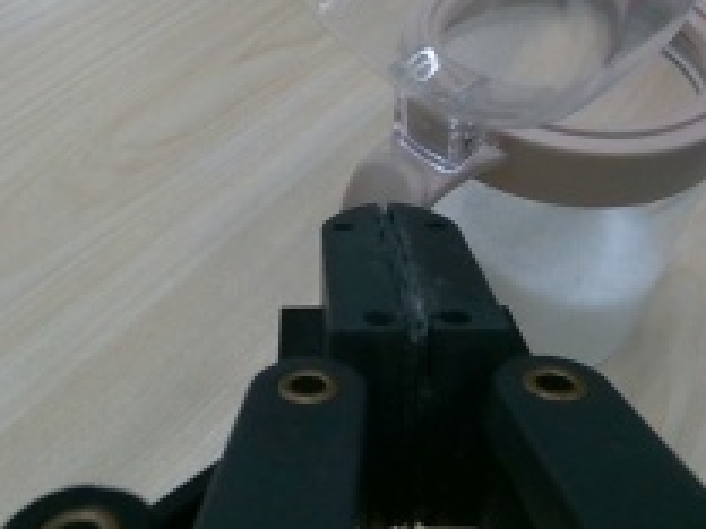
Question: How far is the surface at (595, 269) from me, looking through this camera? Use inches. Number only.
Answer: 7.3

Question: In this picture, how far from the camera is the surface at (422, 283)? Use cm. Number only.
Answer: 9.2

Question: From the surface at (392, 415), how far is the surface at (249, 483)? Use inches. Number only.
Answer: 1.0

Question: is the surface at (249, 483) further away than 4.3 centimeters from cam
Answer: yep

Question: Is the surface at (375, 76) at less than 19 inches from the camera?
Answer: yep

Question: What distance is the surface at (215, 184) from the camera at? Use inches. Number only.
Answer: 10.5

